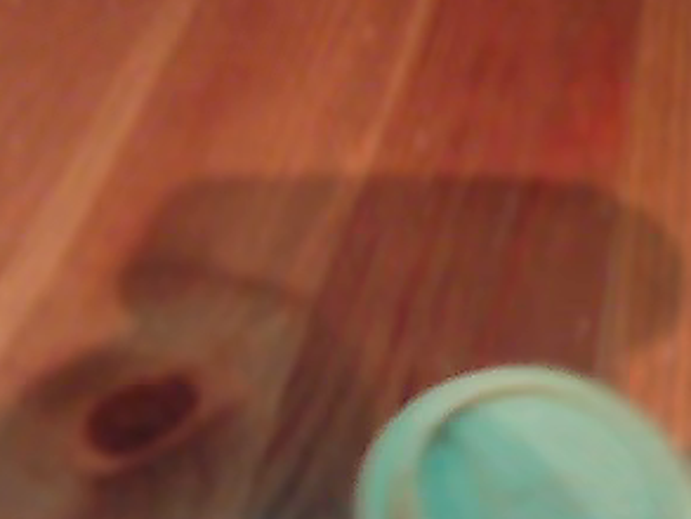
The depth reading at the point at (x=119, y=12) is 21.7 centimeters.
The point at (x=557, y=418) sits 10.8 centimeters from the camera.
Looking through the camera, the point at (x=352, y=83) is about 21.0 centimeters away.
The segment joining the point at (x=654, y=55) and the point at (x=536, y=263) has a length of 6.9 centimeters.
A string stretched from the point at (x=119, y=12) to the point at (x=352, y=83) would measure 4.6 centimeters.
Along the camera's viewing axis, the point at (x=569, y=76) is 21.8 centimeters out.
